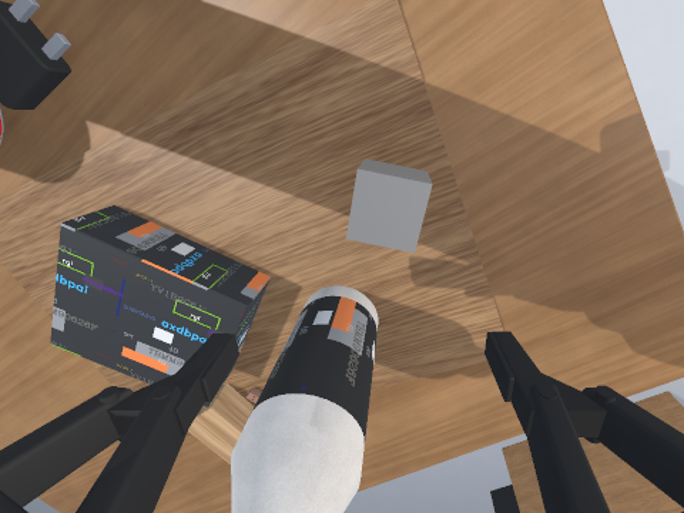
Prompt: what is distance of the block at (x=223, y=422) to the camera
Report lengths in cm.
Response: I'd estimate 29.1 cm.

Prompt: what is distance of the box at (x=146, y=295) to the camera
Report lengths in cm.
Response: It's 23.0 cm away.

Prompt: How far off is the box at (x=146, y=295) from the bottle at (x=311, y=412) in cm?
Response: They're about 14.5 cm apart.

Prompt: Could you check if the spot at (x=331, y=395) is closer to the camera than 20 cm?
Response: Yes

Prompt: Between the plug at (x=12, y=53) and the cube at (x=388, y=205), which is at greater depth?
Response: That would be the plug.

